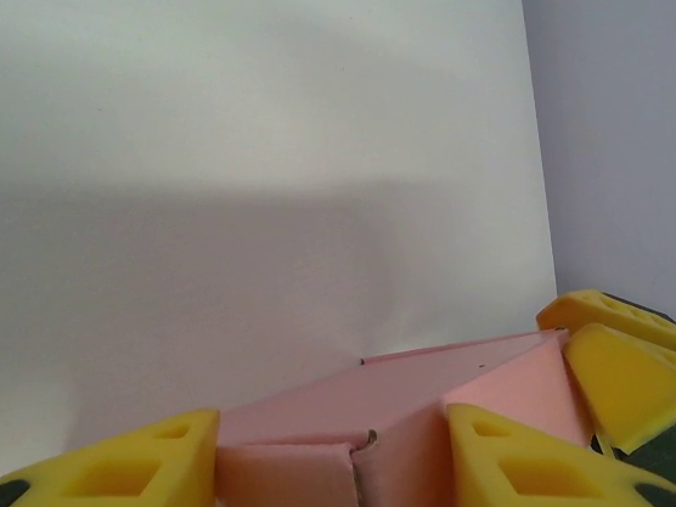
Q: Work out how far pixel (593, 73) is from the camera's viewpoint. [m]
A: 0.566 meters
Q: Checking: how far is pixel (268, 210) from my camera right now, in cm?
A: 18.7 centimeters
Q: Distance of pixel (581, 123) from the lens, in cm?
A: 58.0 centimeters
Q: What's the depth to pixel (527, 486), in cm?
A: 7.3 centimeters
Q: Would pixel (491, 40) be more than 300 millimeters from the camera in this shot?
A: yes
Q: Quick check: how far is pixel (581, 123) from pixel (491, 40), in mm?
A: 220 millimeters
